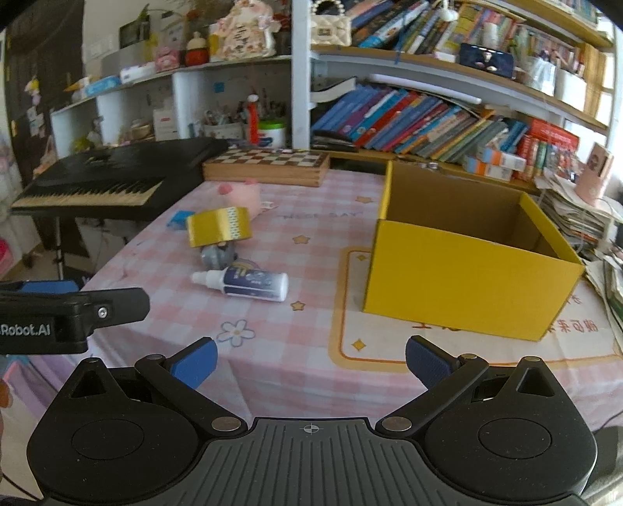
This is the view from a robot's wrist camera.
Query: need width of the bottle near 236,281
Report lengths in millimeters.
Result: 34 millimeters
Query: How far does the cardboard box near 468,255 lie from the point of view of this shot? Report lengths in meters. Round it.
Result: 0.24 meters
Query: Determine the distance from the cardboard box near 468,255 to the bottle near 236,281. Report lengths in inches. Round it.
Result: 10 inches
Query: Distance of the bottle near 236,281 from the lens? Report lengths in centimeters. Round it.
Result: 32 centimeters
